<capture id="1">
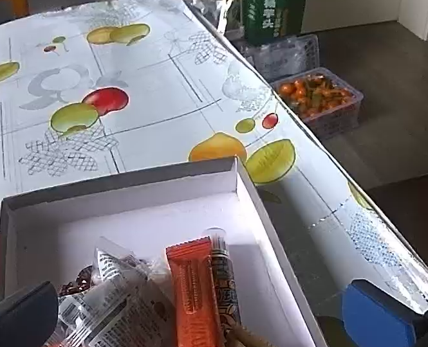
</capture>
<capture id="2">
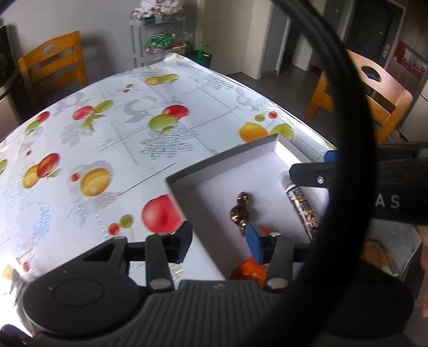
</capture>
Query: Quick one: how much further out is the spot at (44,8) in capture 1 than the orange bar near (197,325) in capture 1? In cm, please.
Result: 121.0
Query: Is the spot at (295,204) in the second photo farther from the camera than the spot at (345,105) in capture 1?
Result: No.
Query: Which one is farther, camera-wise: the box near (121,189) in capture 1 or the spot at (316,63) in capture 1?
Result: spot at (316,63) in capture 1
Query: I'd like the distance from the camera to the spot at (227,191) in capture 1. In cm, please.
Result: 39.7
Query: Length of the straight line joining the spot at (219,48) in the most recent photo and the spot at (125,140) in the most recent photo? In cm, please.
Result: 192.7
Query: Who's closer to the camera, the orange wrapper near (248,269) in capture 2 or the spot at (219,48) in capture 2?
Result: orange wrapper near (248,269) in capture 2
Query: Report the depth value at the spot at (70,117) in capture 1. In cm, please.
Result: 49.6
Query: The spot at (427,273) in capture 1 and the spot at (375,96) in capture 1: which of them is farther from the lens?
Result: spot at (375,96) in capture 1
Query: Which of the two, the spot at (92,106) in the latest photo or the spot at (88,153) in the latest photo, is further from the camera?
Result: spot at (92,106) in the latest photo
